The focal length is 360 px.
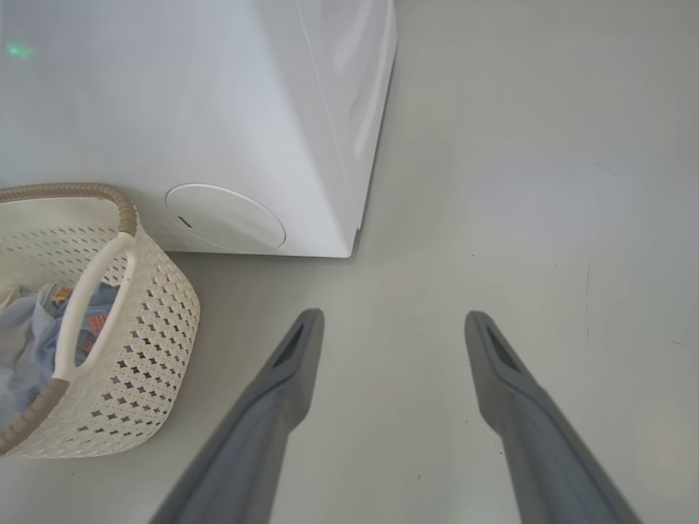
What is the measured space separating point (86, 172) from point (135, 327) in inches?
5.60

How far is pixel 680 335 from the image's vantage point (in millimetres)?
289

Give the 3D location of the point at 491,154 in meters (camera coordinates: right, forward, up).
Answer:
(0.183, 0.450, 0.139)

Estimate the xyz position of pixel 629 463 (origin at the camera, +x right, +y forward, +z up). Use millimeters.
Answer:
(213, 251, -155)

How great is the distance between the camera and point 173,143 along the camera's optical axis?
27.0 cm

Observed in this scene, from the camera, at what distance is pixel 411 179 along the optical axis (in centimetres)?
45.5

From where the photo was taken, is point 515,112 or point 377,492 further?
point 515,112

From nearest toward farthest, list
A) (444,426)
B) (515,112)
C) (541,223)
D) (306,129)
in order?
(306,129)
(444,426)
(541,223)
(515,112)

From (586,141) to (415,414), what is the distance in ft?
1.30

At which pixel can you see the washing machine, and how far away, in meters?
[245, 108], 0.230 meters

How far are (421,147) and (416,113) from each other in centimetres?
7.3

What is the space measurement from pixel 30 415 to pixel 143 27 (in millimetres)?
237

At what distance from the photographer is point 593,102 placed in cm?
46.4

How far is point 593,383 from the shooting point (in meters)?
0.29

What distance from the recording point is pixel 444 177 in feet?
1.46

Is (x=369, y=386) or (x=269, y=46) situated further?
(x=369, y=386)

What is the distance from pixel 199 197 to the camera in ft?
1.07

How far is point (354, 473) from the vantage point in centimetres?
29.5
